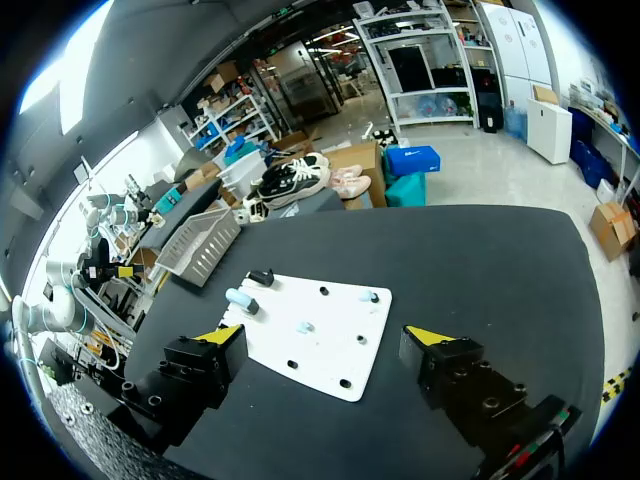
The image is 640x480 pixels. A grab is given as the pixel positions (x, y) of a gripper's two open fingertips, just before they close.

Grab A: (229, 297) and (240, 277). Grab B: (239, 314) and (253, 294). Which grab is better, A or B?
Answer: B

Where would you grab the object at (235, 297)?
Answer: [[240, 314], [252, 294]]

